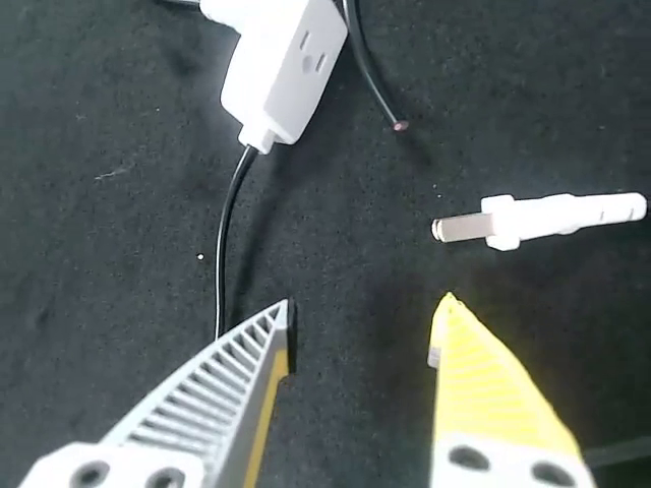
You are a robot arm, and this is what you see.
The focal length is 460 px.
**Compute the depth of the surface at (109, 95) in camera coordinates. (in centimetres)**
20.4

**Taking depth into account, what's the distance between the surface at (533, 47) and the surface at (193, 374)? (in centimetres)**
14.3

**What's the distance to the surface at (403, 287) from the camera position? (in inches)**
5.8

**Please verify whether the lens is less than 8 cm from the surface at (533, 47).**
No

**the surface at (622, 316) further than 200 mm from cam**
No

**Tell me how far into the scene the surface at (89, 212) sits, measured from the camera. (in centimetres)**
19.5

